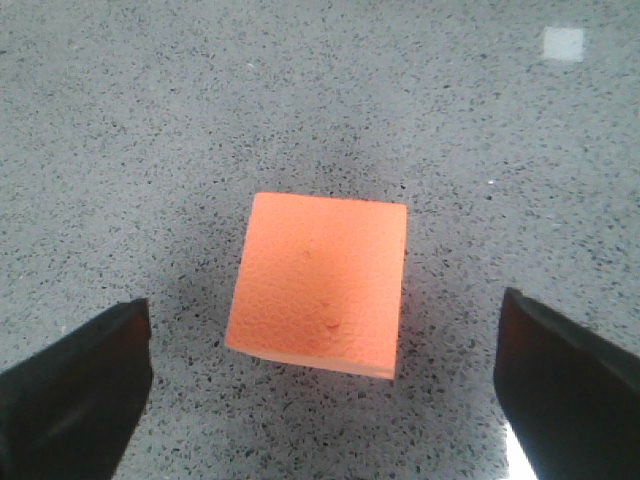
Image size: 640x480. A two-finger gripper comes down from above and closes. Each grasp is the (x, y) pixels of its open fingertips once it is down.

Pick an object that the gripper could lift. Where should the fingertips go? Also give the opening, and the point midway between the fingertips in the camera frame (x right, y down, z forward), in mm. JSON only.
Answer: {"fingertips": [[234, 280], [430, 305]], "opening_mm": 83, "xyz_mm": [3, 31, 203]}

